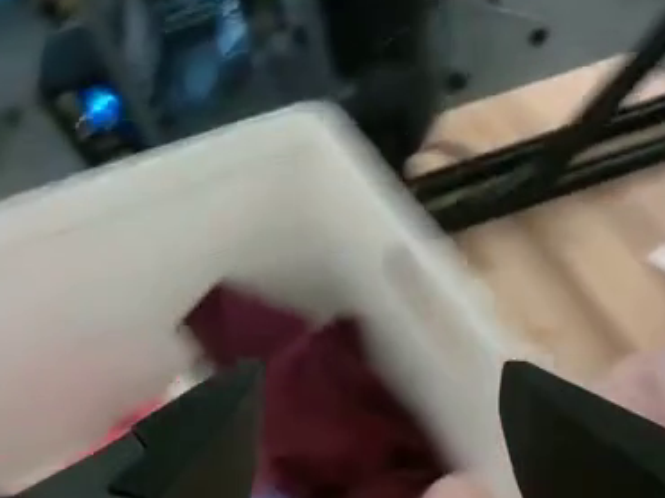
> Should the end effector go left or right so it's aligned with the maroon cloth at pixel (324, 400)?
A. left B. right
A
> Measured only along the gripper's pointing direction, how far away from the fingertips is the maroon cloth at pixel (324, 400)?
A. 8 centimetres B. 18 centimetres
B
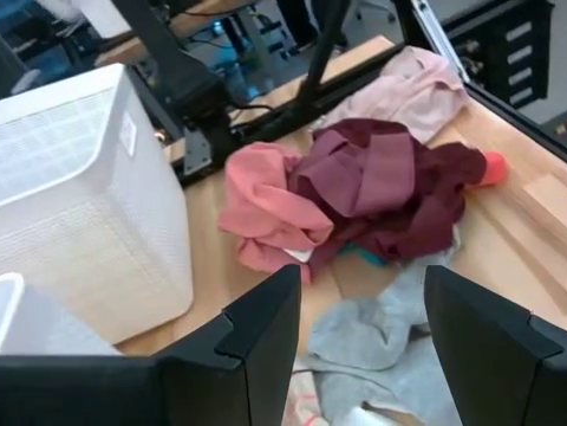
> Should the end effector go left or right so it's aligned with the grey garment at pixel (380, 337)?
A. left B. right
B
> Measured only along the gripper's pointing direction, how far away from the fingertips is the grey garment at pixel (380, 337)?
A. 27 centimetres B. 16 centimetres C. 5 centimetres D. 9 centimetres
B
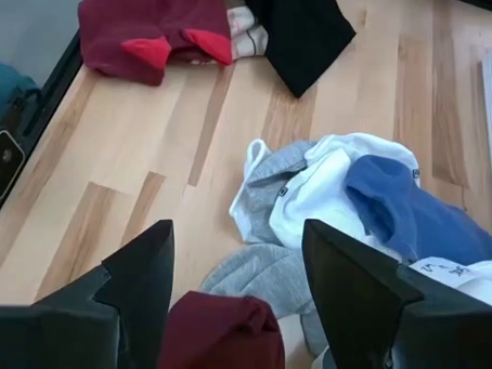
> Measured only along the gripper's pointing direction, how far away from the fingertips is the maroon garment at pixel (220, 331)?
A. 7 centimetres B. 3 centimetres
A
